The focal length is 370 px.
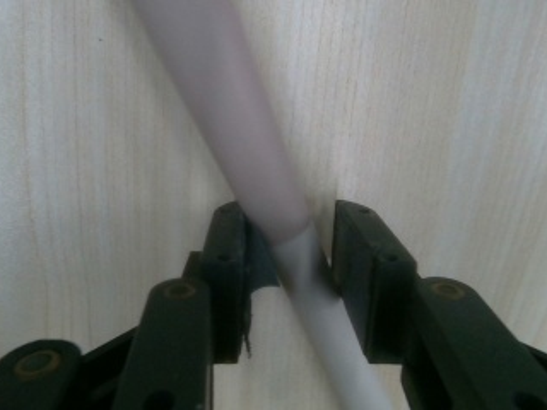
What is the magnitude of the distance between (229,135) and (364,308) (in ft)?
0.152

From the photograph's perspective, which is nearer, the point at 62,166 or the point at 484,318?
the point at 484,318

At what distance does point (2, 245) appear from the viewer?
4.09 inches

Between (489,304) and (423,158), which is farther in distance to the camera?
(489,304)

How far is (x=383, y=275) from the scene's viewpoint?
0.071 meters

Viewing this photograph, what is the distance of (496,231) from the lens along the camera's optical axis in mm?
130

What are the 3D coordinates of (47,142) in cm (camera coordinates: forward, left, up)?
(9.8, 6.2, 1.7)

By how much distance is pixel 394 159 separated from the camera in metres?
0.116

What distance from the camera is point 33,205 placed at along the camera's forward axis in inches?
4.03

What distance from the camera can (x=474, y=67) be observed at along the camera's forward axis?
0.112m

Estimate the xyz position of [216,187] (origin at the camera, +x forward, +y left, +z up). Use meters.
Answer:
(0.107, 0.017, 0.005)

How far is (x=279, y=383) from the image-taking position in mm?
126

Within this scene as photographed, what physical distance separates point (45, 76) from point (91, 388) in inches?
3.08

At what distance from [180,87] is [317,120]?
4.0cm

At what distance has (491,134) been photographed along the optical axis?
4.68 inches

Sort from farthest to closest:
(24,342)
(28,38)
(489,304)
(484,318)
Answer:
(489,304)
(24,342)
(28,38)
(484,318)

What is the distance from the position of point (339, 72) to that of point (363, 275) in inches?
2.32
